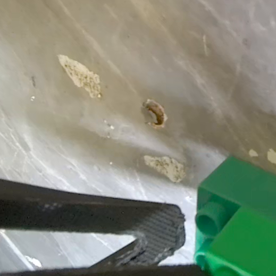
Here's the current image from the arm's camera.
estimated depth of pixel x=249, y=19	3.4 inches.
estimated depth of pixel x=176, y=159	5.0 inches.
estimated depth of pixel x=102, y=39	4.9 inches.
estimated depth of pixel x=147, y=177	5.6 inches.
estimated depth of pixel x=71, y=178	6.9 inches.
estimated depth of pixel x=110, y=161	5.9 inches.
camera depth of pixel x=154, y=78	4.6 inches.
